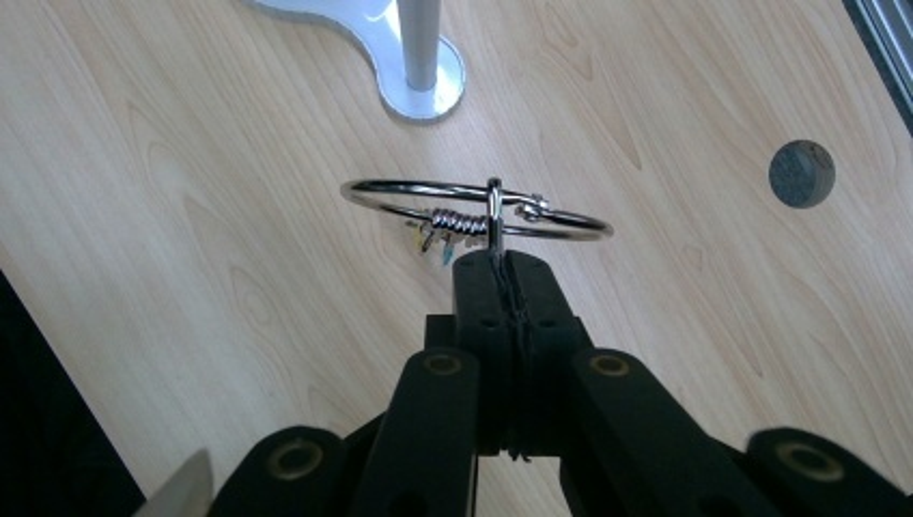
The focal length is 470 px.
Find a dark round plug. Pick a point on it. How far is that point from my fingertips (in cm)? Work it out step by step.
Where the fingertips would meet: pixel (492, 285), depth ≈ 11.2 cm
Dark round plug: pixel (802, 171), depth ≈ 34.1 cm
Ahead = object depth − fingertip depth = 34.1 − 11.2 = 22.9 cm
Right of the fingertips ≈ 24.5 cm
Down from the fingertips ≈ -7.0 cm
Total distance = √(ahead² + right² + down²) = √(22.9² + 24.5² + (-7.0)²) = 34.3 cm
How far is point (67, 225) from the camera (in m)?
0.305
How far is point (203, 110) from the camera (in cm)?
30.9
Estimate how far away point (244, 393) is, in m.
0.315
